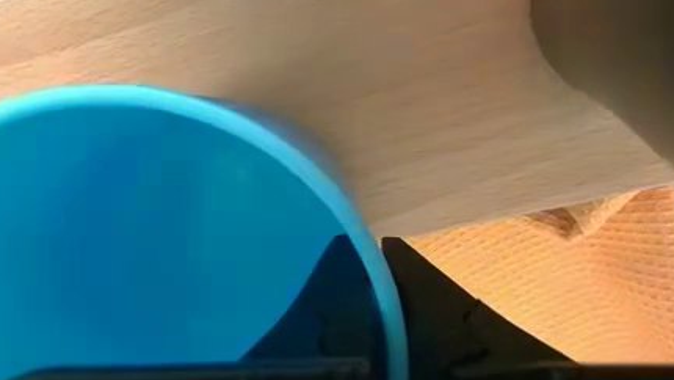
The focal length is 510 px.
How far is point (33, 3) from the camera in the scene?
16.4cm

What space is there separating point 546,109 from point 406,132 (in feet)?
0.13

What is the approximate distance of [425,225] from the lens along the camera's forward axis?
0.16m

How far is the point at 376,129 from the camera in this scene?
151mm

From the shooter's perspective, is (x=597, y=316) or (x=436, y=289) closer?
(x=436, y=289)

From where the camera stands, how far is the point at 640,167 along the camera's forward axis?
0.453 ft

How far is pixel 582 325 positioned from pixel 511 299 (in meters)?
0.03

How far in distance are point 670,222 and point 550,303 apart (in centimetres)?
6.0

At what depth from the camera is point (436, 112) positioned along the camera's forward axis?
5.75 inches

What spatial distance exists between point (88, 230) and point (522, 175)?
0.395 ft

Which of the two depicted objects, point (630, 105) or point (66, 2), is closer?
point (630, 105)

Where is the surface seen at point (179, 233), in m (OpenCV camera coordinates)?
(-0.046, 0.012, 0.148)

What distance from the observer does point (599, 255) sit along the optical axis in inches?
6.94

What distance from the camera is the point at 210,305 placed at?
0.15 m

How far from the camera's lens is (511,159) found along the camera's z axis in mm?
145

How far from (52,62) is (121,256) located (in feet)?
0.25

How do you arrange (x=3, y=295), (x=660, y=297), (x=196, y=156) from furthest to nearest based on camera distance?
(x=660, y=297) > (x=196, y=156) > (x=3, y=295)

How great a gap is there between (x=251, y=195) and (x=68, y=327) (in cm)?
5.8

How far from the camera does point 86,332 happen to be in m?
0.13

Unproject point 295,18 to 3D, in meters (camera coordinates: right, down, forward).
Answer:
(-0.012, -0.051, 0.147)

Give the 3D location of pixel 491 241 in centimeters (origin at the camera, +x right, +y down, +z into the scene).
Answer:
(5.8, 1.9, 19.2)

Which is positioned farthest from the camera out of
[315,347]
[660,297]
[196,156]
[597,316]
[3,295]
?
[597,316]

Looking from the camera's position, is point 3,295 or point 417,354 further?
point 3,295
